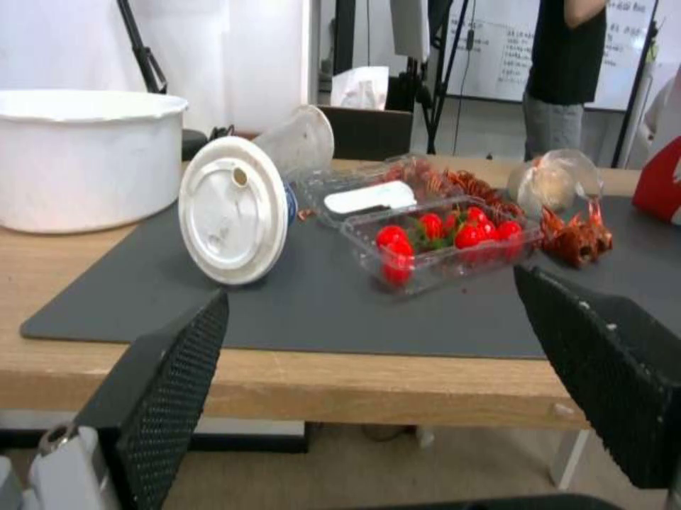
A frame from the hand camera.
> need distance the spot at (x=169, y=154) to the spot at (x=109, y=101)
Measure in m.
0.174 metres
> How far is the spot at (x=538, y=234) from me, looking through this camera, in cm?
35.5 centimetres
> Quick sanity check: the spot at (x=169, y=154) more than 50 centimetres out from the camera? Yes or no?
no
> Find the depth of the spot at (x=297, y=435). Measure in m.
1.097 metres
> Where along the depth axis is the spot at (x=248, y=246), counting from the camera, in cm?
26.9 centimetres
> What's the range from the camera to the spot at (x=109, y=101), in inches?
19.0 inches
